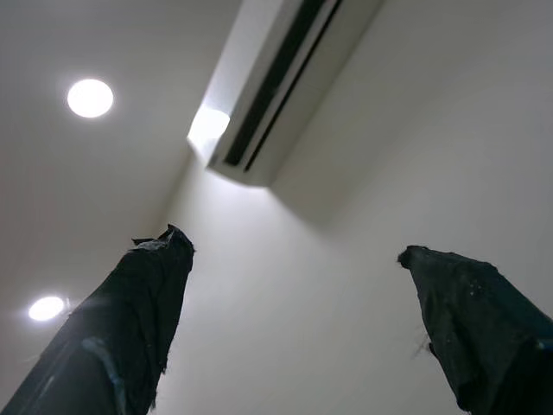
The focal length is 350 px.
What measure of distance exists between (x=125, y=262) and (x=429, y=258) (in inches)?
2.95

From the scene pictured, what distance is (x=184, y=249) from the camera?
0.094 meters

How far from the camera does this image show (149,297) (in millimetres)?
73

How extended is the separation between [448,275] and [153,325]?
0.067m

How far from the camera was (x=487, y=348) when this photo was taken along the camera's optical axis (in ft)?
0.222

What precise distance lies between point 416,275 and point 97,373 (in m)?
0.081

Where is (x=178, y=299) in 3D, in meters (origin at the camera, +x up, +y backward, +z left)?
(-0.023, -0.089, 0.026)

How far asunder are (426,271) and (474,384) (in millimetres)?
28

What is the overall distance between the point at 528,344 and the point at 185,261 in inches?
3.02

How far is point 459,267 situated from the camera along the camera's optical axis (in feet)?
0.265

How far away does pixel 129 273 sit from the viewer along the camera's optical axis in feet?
0.241

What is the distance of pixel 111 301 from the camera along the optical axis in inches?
2.58

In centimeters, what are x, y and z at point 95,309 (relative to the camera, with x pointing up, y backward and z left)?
(-1.8, -6.3, 3.3)

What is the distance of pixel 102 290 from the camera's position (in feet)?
0.224

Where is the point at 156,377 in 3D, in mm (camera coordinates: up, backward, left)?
(-37, -76, 27)

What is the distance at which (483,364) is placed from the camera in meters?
0.068

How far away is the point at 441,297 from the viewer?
0.084 m
